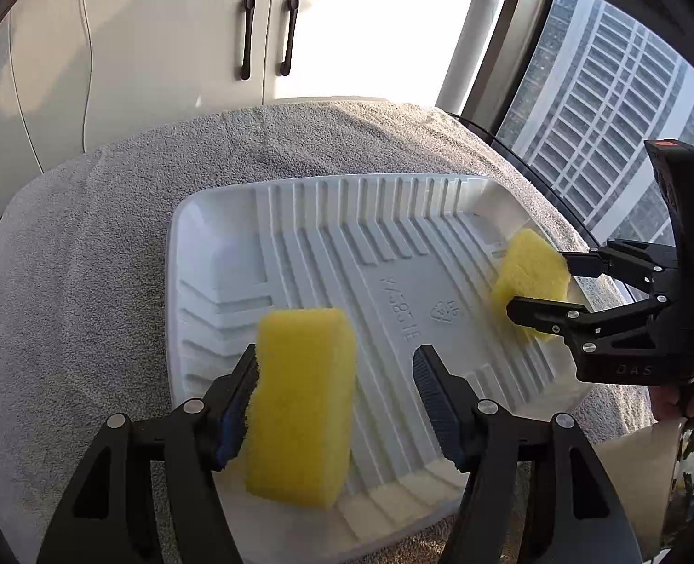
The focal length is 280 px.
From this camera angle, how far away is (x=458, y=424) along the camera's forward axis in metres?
0.069

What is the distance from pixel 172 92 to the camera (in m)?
0.270

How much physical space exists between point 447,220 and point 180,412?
0.731ft

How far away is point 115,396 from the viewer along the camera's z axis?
10.1 cm

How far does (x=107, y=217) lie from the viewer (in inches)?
6.31

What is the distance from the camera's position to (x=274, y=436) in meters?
0.069

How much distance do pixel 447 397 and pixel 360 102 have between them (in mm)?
396

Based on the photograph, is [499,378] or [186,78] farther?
[186,78]

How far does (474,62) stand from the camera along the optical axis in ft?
1.413

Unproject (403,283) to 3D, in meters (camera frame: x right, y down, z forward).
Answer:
(0.036, 0.001, 0.177)

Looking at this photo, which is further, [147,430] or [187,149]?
[187,149]

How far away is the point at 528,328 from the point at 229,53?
0.461 m

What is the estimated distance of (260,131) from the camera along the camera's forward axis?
0.258 meters

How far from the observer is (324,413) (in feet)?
0.235

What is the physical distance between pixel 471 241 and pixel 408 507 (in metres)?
0.196

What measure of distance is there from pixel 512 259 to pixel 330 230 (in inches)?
4.99

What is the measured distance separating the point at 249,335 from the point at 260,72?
0.385 meters

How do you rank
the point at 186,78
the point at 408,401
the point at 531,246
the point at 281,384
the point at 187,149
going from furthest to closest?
the point at 186,78 > the point at 187,149 > the point at 531,246 > the point at 408,401 > the point at 281,384

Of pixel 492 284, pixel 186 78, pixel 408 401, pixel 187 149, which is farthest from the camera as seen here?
pixel 186 78

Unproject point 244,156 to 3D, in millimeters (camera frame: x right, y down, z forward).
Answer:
(-92, -114, 226)

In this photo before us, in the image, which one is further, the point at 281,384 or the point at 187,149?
the point at 187,149

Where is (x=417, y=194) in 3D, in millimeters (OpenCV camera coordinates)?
(54, -66, 203)

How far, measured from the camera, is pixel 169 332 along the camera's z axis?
10.1 cm
